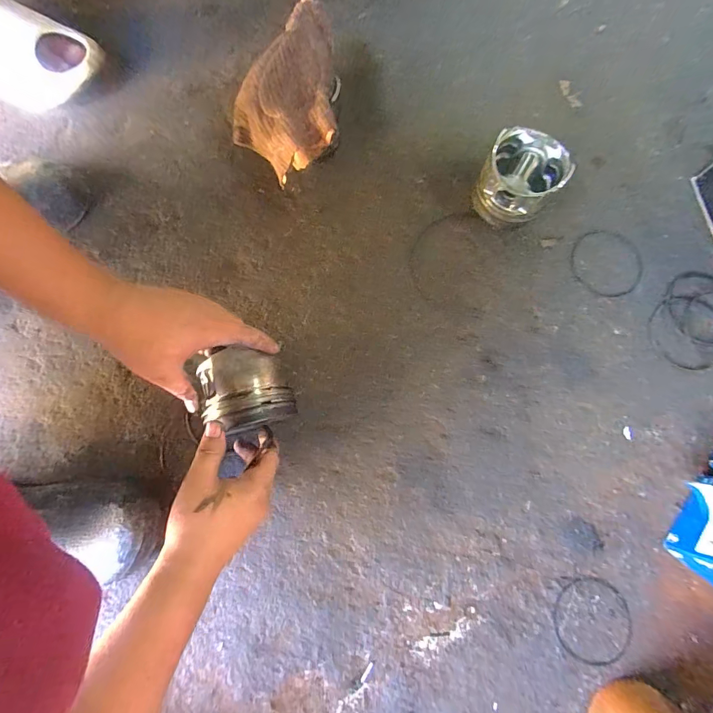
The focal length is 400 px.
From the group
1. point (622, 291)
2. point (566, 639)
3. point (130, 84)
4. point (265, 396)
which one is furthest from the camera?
point (130, 84)

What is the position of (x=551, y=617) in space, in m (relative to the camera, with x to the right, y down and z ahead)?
(0.219, 0.294, 0.444)

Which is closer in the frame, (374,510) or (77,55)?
(374,510)

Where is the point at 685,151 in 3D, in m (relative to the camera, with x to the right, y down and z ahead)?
(0.470, -0.293, 0.565)

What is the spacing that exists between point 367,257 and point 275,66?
9.77 inches

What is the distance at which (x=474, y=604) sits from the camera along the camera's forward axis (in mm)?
448

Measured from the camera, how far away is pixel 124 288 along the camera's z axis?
1.114ft

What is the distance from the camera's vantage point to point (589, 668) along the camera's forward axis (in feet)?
1.43

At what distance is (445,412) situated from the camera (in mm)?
486

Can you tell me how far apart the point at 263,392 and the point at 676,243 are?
1.880 ft

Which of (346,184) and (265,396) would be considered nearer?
(265,396)

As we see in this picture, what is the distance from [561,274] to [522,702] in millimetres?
501

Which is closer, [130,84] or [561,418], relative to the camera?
[561,418]

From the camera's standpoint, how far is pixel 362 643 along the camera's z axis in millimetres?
436

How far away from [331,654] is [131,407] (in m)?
0.36

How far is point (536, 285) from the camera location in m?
0.52

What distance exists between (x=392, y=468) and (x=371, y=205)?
352mm

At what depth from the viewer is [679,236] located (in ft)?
1.75

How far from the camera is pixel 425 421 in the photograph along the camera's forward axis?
48.4cm

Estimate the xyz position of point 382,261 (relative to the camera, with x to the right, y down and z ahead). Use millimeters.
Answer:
(35, -126, 521)

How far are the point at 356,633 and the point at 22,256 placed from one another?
0.47 m

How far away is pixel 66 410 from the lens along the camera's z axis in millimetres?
479

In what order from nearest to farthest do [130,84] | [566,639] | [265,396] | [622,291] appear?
1. [265,396]
2. [566,639]
3. [622,291]
4. [130,84]
